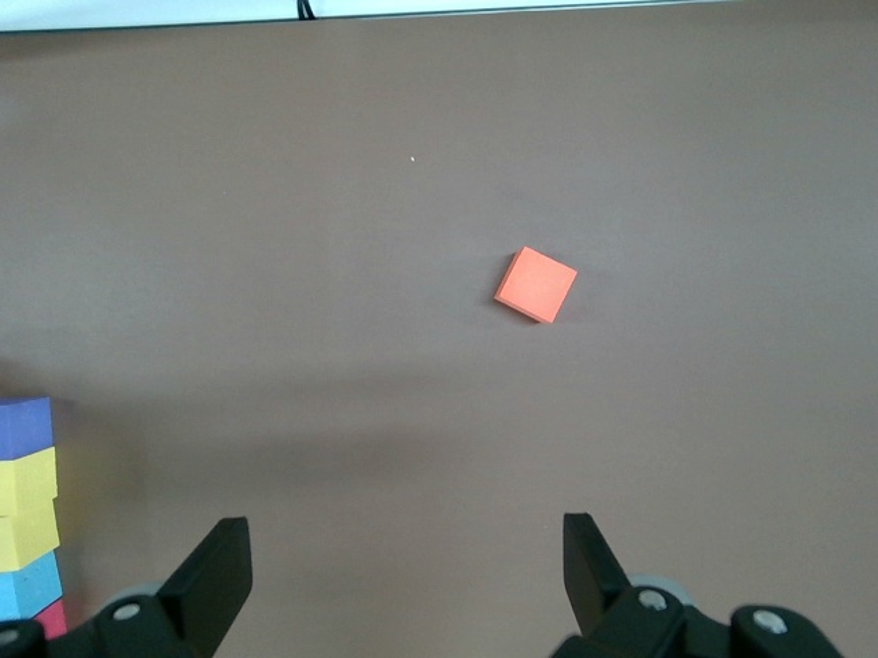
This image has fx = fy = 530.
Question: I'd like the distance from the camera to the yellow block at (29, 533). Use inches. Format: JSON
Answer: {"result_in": 23.2}

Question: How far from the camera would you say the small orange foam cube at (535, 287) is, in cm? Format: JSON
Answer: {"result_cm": 55.2}

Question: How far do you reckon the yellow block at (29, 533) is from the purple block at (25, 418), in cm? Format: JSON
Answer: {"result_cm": 12.8}

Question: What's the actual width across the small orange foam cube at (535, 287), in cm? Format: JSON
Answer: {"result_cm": 6.5}

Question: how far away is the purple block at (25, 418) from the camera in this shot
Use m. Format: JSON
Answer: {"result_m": 0.594}

